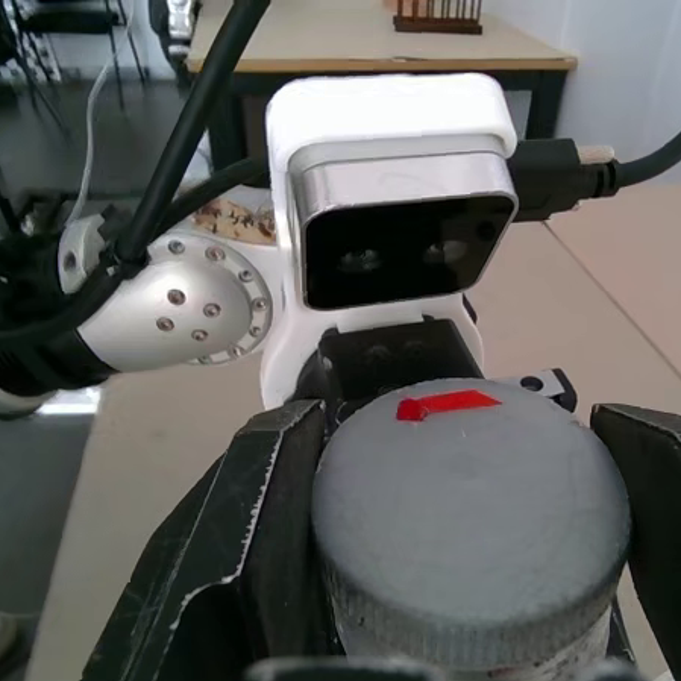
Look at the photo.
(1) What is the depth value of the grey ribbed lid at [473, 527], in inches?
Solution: The depth is 3.1 in.
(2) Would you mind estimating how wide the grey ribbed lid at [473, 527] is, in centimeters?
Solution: About 4.2 cm, judging by the image.
